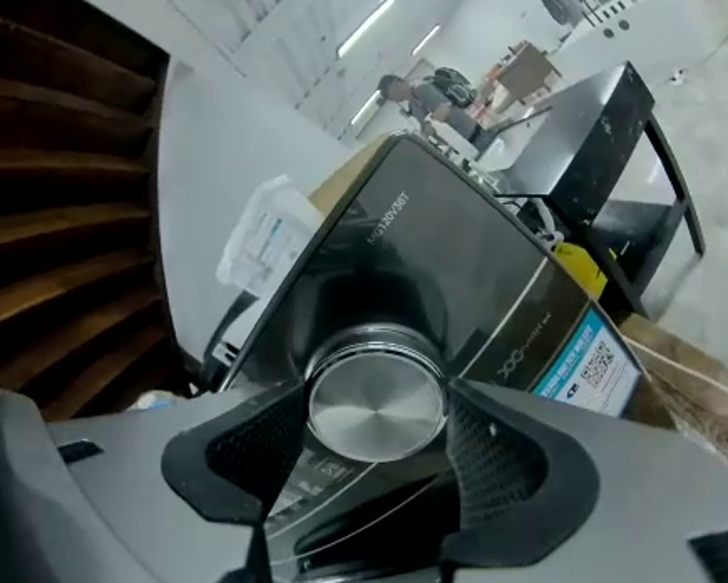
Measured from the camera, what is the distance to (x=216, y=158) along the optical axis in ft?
4.419

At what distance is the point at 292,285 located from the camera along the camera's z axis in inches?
4.31

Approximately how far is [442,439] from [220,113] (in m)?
1.953

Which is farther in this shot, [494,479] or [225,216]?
[225,216]

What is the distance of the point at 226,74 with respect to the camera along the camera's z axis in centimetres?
140.2

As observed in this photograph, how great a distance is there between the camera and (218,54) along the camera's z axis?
1199mm

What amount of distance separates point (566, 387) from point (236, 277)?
1.192ft

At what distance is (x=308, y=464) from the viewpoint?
0.122m

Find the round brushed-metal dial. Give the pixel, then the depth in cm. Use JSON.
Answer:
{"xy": [375, 411], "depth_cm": 10.0}

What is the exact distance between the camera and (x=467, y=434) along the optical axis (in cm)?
8.2

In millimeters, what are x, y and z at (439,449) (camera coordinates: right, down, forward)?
(38, 84, 121)

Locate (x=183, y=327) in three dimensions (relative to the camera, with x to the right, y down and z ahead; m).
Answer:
(-1.316, 0.291, 1.643)

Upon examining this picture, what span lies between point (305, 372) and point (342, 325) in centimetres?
3.2

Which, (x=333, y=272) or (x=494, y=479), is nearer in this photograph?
(x=494, y=479)

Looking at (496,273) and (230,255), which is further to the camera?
(230,255)

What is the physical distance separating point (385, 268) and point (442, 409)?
0.207 feet

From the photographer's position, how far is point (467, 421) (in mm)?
81

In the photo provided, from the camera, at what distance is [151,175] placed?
1.228 m
